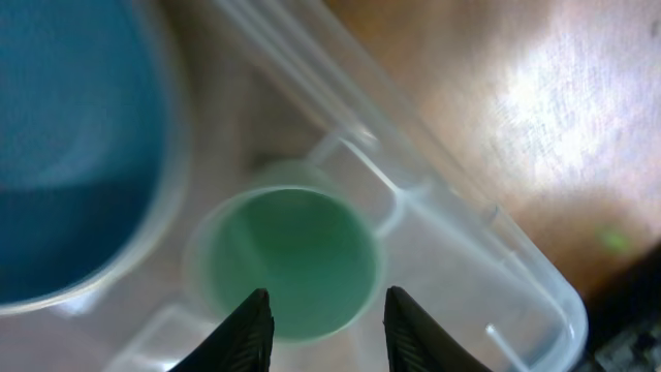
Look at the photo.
1. Follow the gripper's pointing line: does it get within 2.7cm of the mint cup? Return a boolean.
false
